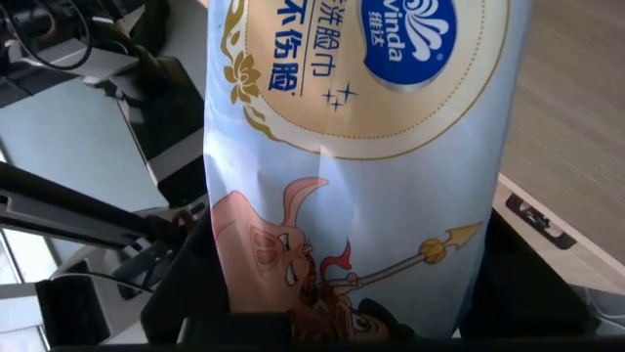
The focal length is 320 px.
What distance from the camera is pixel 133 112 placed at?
0.590 m

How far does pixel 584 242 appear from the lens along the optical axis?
1.328ft

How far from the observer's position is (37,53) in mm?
421

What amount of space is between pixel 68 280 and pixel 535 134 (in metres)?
0.736

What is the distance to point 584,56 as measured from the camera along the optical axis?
1.497 feet

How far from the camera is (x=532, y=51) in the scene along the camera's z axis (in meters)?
0.478

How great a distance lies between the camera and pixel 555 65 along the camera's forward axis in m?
0.465

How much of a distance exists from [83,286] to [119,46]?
375 mm

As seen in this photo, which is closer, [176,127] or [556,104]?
[556,104]

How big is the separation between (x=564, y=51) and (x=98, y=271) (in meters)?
0.762

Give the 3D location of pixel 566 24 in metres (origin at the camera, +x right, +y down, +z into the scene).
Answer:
(0.387, -0.229, 0.474)

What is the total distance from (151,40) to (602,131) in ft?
6.267

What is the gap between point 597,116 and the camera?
1.421ft

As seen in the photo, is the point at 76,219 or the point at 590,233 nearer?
the point at 76,219

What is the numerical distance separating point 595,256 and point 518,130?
188 millimetres

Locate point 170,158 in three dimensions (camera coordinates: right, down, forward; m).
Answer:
(-0.247, -0.032, 0.564)

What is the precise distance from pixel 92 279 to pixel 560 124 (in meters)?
0.727

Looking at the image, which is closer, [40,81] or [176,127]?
[40,81]

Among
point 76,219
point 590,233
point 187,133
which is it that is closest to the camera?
point 76,219

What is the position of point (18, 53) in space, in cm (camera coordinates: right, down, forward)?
(-38.2, -16.2, 41.5)

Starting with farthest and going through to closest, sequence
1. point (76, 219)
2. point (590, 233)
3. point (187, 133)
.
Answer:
point (187, 133)
point (590, 233)
point (76, 219)

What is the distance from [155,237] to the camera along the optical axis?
1.369 feet

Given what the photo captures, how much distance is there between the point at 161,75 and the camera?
0.593 m
